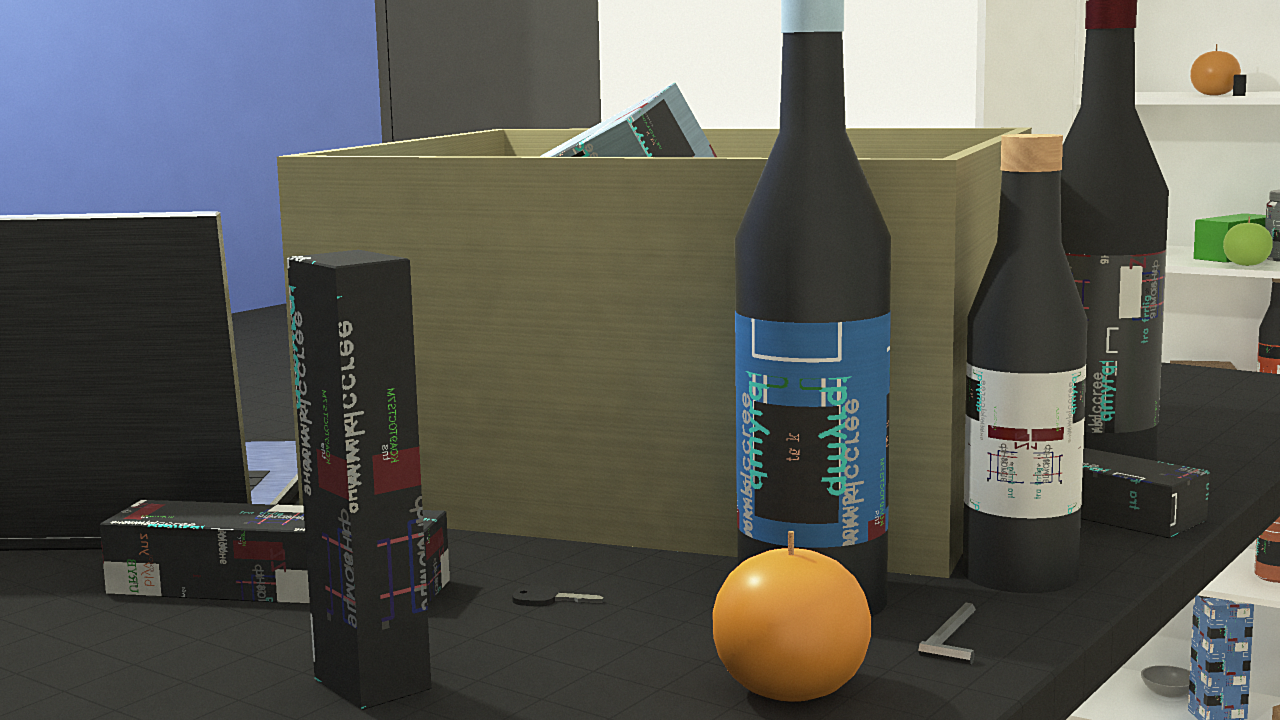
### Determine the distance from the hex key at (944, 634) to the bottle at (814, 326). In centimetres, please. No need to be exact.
~16 centimeters

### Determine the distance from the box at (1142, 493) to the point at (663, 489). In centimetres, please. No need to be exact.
~27 centimeters

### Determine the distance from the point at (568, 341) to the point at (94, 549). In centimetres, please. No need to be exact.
~30 centimeters

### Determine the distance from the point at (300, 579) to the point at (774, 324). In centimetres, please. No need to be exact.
~28 centimeters

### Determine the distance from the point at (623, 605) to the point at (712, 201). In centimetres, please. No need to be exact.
~22 centimeters

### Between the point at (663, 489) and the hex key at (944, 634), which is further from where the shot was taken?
the point at (663, 489)

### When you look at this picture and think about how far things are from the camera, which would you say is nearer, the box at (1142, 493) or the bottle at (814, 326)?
the bottle

